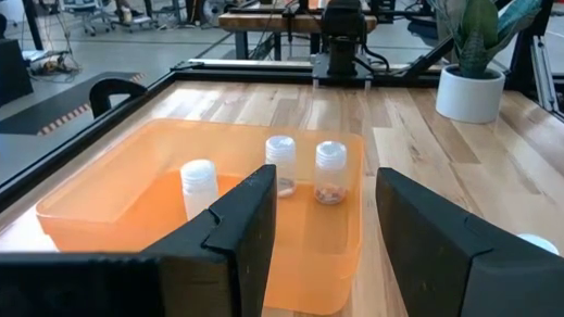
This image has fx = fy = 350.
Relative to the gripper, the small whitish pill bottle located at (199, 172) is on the left.
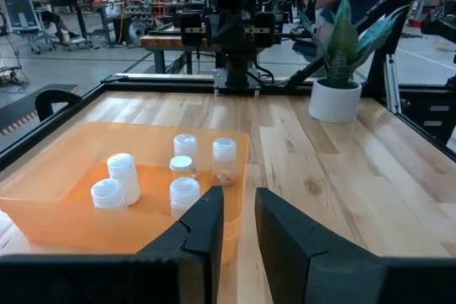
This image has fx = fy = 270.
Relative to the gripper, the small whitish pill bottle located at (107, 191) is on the left.
